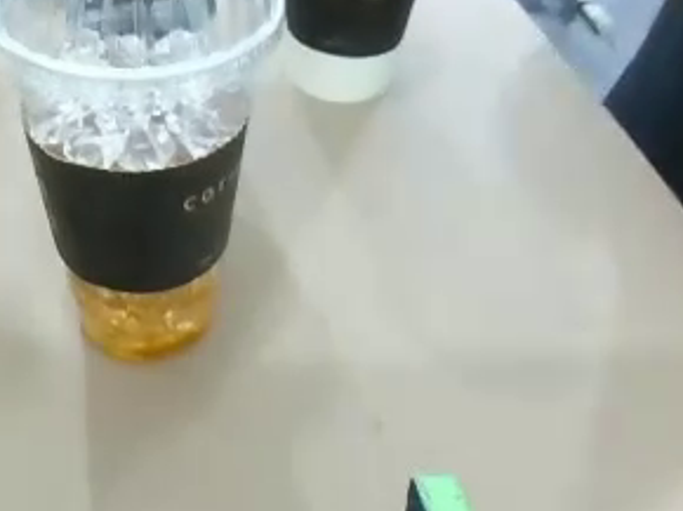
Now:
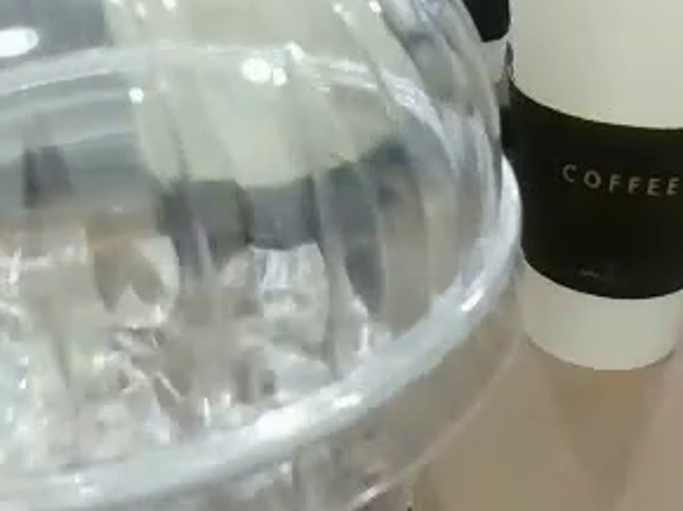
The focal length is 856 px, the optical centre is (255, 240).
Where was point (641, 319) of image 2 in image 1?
[362, 70]
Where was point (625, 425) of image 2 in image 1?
[350, 132]
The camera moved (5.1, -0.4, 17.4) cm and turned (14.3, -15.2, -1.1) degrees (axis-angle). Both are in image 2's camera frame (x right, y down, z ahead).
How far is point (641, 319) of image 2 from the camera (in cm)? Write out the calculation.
In image 1: (362, 70)
Lens distortion: too large to triangulate
Depth by eye ≈ 25.6 cm
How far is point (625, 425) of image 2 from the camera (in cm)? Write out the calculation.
In image 1: (350, 132)
Lens distortion: too large to triangulate
Depth by eye ≈ 24.7 cm
